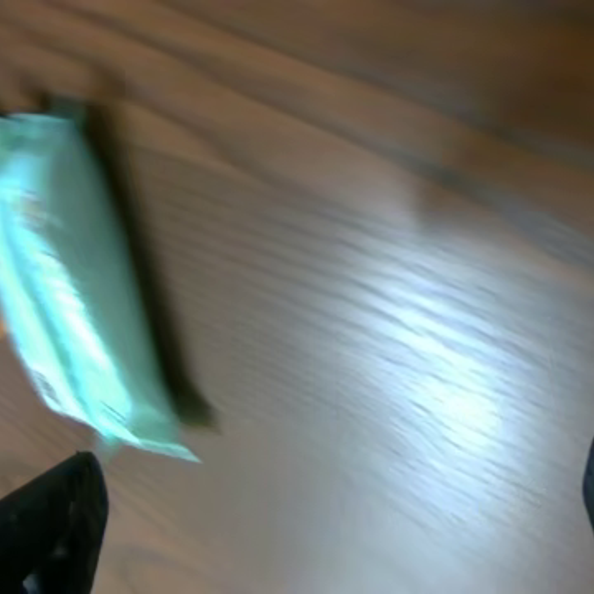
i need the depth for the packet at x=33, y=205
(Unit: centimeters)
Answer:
15.8 cm
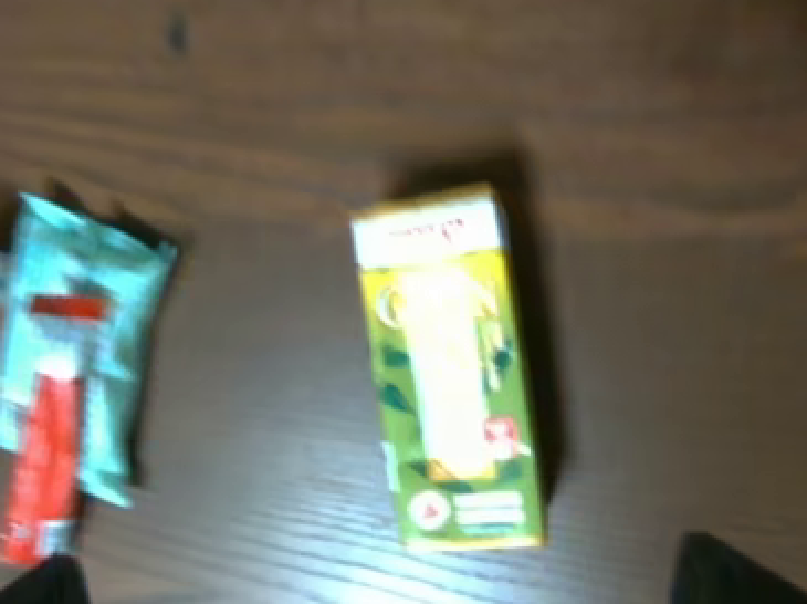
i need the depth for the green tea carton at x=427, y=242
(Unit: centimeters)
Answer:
26.2 cm
